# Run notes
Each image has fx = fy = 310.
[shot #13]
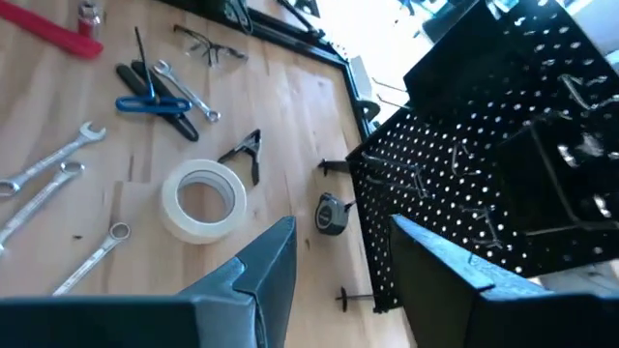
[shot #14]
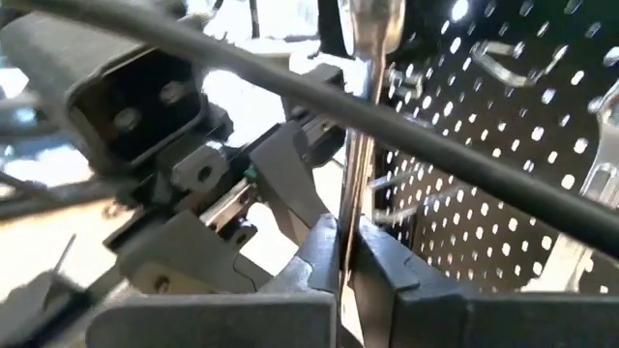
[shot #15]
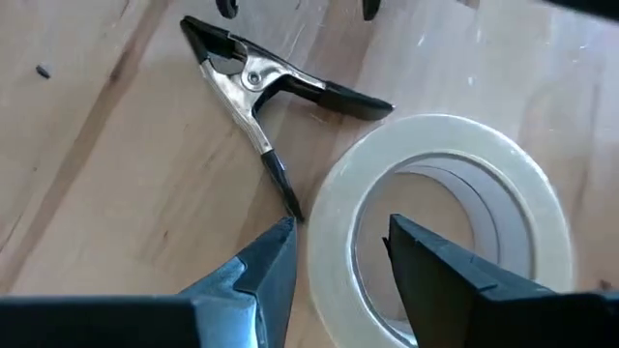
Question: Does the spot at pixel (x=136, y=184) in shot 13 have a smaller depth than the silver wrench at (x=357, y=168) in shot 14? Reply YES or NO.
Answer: NO

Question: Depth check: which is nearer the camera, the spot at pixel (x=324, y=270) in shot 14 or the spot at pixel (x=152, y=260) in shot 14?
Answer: the spot at pixel (x=324, y=270) in shot 14

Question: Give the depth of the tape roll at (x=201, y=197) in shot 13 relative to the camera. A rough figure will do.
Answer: 0.47 meters

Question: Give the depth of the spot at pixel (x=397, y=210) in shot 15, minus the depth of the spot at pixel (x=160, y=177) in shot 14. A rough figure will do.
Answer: 0.04 meters

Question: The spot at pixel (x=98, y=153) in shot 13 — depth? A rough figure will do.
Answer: 0.41 meters

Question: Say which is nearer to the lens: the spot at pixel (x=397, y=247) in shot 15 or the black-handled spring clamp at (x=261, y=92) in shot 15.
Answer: the spot at pixel (x=397, y=247) in shot 15

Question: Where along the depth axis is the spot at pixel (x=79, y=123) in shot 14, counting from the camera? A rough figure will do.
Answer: 0.10 meters

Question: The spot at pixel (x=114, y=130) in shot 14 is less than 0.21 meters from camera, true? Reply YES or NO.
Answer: YES

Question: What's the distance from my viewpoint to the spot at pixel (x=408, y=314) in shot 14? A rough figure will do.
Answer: 0.05 meters

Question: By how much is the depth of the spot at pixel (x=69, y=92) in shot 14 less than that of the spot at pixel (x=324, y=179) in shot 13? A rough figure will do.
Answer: 0.53 meters

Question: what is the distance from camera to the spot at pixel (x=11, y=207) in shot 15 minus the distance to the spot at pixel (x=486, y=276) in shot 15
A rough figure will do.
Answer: 0.07 meters

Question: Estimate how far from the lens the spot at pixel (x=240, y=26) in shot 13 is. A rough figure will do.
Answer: 0.68 meters

